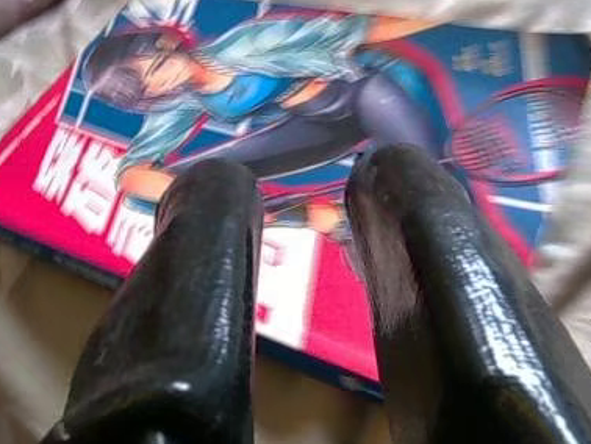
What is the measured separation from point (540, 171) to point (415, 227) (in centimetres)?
14.1

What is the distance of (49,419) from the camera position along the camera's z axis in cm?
20.7

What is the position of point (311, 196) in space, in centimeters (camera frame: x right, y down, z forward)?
(0.5, -0.8, 20.6)

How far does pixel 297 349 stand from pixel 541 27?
6.85 inches

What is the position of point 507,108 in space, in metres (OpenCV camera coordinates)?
(0.072, -0.038, 0.212)

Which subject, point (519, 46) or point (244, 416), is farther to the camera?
point (519, 46)

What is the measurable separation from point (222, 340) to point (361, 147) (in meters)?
0.161

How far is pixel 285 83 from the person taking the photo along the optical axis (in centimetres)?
24.4

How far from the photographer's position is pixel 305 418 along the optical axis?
17.5 centimetres

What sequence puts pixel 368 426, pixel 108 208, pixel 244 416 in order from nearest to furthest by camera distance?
1. pixel 244 416
2. pixel 368 426
3. pixel 108 208

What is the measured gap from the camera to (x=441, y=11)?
0.889 ft

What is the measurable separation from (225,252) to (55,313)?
0.167 metres

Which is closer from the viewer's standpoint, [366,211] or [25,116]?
[366,211]

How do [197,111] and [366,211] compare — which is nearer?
[366,211]

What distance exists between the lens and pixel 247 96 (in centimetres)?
24.4

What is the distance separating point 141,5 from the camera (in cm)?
29.2

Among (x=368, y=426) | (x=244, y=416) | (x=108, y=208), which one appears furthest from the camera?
(x=108, y=208)

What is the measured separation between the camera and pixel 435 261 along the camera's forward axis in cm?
6.6

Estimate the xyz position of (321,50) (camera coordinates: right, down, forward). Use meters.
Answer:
(0.010, -0.069, 0.252)

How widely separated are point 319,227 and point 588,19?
0.154 meters

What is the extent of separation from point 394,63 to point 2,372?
179 millimetres

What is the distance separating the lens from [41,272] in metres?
0.224

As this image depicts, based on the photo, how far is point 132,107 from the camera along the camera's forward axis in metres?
0.252
